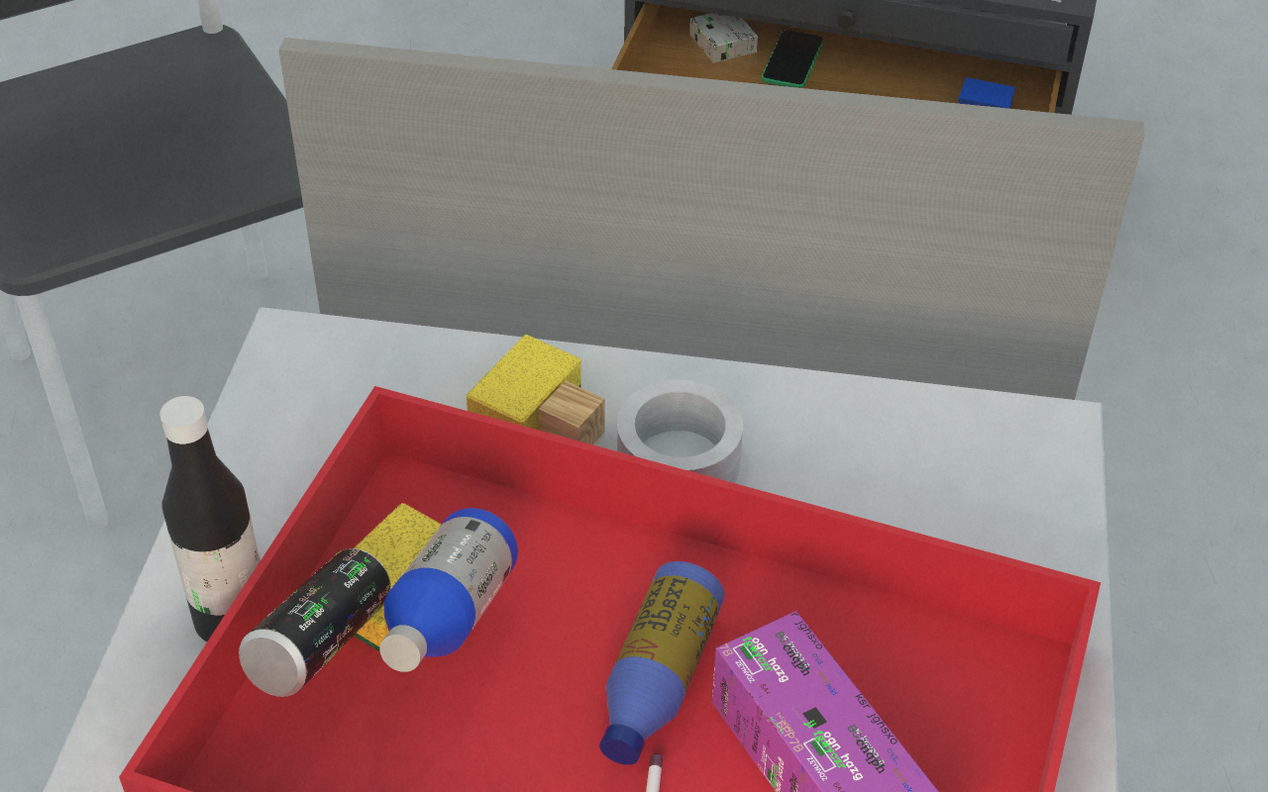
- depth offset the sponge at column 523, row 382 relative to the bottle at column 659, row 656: 0.23 meters
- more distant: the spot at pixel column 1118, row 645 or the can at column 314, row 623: The spot at pixel column 1118, row 645
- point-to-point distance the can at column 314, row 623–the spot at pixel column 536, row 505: 0.28 meters
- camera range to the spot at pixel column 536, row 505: 1.48 meters
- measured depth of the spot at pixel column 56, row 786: 1.29 meters
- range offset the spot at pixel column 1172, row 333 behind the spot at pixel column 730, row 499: 1.34 meters
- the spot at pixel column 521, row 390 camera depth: 1.52 meters
